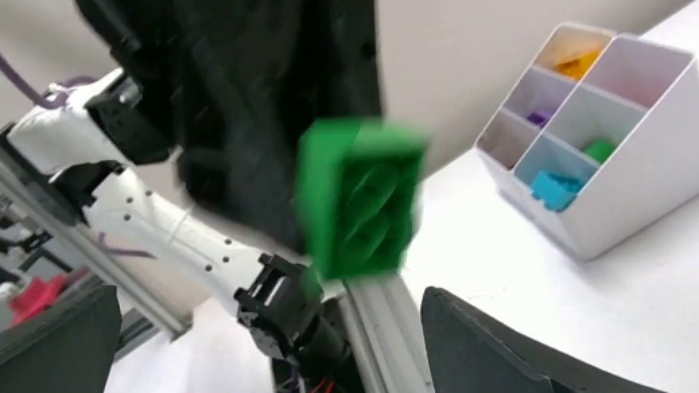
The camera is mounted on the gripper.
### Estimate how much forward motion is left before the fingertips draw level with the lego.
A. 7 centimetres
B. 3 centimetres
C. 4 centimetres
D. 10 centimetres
B. 3 centimetres

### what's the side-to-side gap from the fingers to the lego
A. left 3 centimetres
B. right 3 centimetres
B. right 3 centimetres

